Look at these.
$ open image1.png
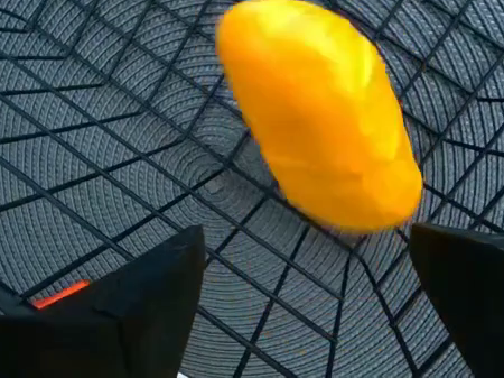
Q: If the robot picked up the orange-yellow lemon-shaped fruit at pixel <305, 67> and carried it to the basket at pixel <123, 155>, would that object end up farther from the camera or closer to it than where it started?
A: Farther
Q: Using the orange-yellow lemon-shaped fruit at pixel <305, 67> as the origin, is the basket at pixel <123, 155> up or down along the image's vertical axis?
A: Down
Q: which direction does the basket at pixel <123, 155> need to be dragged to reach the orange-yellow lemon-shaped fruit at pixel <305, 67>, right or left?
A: Right
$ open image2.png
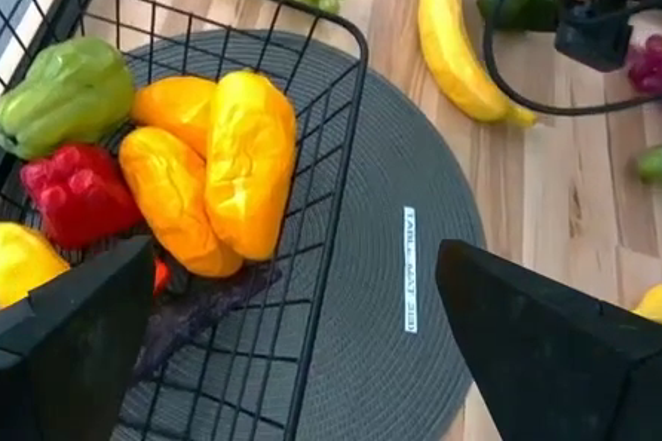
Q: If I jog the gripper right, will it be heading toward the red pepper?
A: No
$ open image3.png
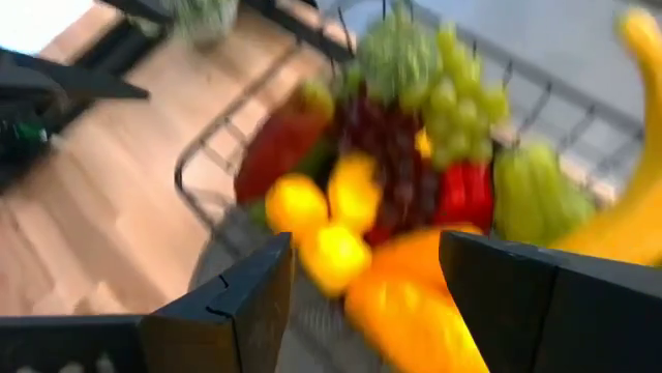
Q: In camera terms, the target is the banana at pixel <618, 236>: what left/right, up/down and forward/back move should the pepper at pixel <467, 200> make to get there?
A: Right 0.055 m, down 0.017 m and back 0.073 m
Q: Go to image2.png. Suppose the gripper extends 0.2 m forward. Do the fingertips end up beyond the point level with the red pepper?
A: Yes
